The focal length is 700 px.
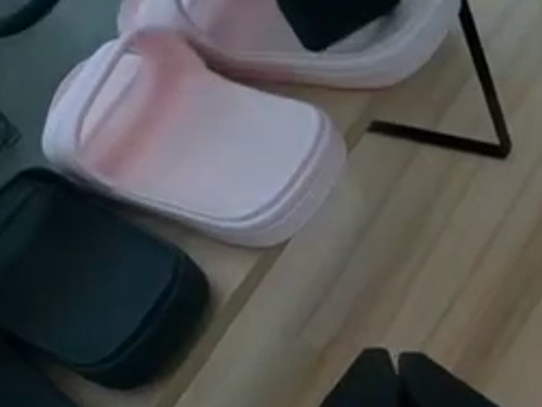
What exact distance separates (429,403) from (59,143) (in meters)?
0.35

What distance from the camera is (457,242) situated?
466mm

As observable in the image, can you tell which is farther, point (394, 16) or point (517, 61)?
point (517, 61)

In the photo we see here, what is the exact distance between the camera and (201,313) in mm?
334

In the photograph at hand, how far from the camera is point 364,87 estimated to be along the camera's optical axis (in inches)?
14.82

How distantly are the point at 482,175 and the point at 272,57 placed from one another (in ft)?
0.61

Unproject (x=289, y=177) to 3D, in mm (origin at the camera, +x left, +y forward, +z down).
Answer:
(-9, 331, -12)

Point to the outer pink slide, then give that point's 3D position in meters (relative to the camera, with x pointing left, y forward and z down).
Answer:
[396, 44], at (-0.064, 0.356, -0.080)

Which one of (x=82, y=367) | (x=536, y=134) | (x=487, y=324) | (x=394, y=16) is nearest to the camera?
(x=82, y=367)

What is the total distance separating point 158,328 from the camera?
314 millimetres

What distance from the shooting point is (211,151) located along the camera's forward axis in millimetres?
375

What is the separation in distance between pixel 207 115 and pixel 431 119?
0.22 meters

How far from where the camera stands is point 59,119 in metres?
0.41

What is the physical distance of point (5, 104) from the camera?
2.88 metres

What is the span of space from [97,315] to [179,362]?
1.72 inches

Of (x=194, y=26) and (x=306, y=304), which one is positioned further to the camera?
(x=306, y=304)

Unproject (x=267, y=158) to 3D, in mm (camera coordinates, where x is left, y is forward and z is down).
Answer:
(1, 347, -22)

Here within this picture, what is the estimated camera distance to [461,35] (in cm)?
58.9
